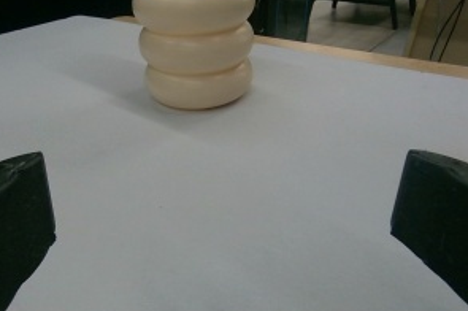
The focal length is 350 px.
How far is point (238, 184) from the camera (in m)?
0.221
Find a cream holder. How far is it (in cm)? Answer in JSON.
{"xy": [197, 35], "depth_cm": 27.2}
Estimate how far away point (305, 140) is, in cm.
25.9
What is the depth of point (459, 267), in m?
0.073
